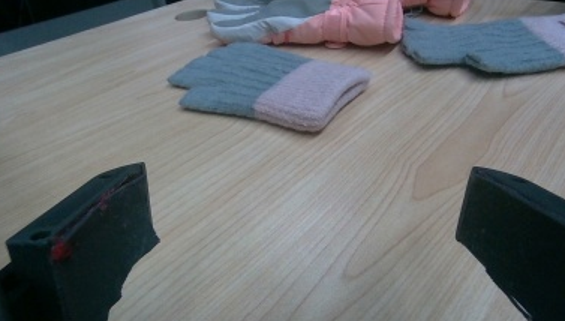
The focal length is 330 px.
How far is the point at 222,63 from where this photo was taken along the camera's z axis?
289mm

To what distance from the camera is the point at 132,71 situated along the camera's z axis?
0.319 m

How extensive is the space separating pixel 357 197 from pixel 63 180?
0.578 ft

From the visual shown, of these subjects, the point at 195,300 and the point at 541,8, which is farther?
the point at 541,8

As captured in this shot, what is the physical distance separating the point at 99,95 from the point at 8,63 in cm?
18.2

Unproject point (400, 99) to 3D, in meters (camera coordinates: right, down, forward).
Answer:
(0.086, -0.044, 0.240)

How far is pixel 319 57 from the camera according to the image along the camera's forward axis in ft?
1.005

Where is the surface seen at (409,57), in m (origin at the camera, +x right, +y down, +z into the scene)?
(0.113, -0.091, 0.293)

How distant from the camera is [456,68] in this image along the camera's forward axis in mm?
272

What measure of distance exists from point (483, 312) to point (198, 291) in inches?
4.36

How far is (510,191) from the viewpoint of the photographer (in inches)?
2.90

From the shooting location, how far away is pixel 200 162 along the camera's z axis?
20.0 centimetres

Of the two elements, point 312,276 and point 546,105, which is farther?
point 546,105

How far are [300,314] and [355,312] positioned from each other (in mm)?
21

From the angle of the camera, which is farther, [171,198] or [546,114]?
[546,114]

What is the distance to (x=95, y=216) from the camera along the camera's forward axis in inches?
2.66

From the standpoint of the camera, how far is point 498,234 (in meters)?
0.077

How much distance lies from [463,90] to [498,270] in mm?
201

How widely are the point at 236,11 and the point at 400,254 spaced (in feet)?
1.026

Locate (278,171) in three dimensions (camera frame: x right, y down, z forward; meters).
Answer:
(-0.003, 0.007, 0.189)

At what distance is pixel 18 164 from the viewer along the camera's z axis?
21.3cm

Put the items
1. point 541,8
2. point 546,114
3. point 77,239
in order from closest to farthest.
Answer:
point 77,239 → point 546,114 → point 541,8

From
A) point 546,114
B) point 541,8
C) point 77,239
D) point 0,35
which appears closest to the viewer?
point 77,239
